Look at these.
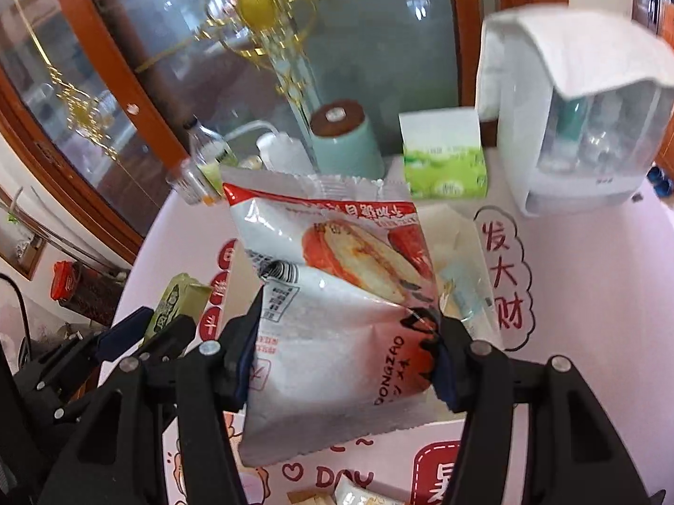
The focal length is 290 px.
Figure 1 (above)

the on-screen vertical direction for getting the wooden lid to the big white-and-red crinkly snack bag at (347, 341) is down
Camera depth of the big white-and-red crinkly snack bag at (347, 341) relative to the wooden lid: closer.
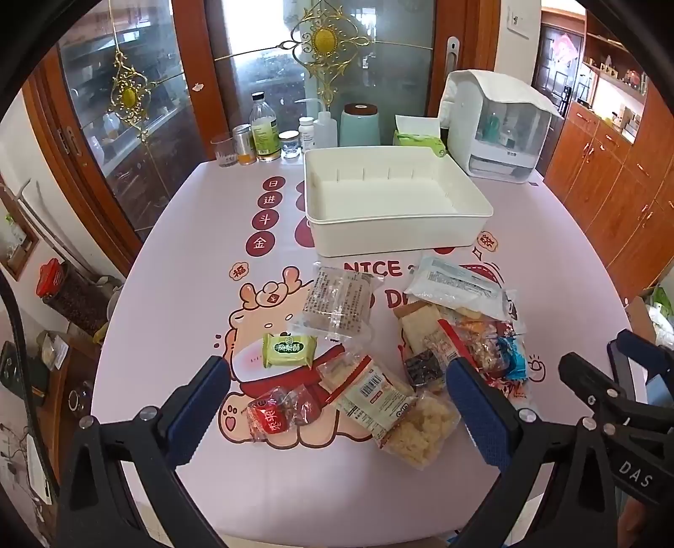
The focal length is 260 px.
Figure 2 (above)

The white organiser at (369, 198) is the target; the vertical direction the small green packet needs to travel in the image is up.
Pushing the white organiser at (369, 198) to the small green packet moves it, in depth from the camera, closer
